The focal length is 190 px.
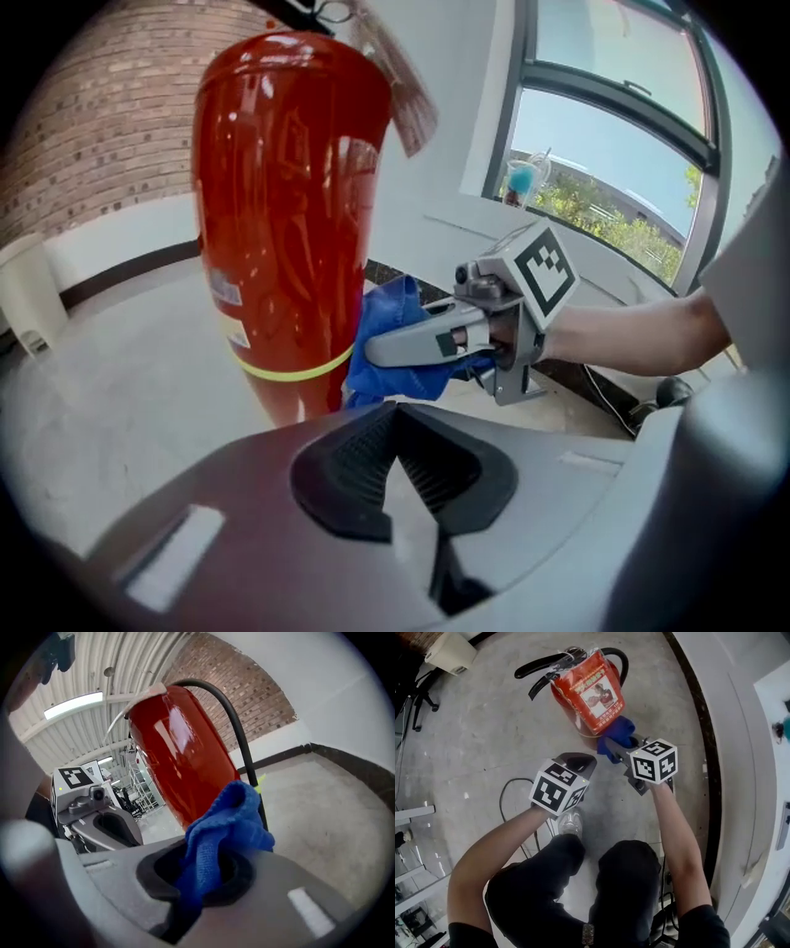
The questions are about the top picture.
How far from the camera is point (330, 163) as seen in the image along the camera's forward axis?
2.72 inches

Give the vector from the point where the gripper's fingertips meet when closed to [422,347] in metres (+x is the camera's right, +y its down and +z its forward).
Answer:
(0.014, -0.029, 0.029)

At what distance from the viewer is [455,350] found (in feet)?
0.449

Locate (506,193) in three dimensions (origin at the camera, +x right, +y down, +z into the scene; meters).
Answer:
(0.303, -0.328, 0.400)

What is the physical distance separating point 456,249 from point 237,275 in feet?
1.731

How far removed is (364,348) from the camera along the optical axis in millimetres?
158

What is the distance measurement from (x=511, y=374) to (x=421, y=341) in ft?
0.308

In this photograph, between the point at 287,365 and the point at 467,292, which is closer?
the point at 287,365

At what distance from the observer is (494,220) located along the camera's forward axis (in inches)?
16.27

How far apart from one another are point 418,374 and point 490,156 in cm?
78.2

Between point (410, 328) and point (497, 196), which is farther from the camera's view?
point (497, 196)

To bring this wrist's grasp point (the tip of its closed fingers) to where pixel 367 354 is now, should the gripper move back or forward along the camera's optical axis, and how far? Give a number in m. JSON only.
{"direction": "forward", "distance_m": 0.047}

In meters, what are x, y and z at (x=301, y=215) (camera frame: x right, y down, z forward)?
(-0.043, -0.047, 0.076)

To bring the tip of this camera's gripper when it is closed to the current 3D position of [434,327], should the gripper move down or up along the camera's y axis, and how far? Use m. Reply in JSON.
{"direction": "up", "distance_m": 0.044}

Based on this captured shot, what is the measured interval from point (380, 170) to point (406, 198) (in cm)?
15.5

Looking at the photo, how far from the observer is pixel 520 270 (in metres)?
0.112

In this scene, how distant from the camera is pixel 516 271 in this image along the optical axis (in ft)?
0.368

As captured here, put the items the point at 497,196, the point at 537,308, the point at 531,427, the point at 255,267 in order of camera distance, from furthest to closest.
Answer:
the point at 497,196 → the point at 531,427 → the point at 537,308 → the point at 255,267

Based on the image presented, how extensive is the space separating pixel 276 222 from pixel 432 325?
116 mm

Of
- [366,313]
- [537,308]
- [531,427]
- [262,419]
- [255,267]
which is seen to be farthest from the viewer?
[531,427]

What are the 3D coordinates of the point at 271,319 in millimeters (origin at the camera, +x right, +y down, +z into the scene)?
(-72, 2, 99)

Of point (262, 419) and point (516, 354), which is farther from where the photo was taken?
point (262, 419)

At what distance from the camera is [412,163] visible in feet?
1.566

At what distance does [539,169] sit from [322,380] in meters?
0.617

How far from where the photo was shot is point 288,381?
13.0 centimetres

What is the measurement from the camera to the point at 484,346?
141mm

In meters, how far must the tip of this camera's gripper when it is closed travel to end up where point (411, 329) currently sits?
0.052
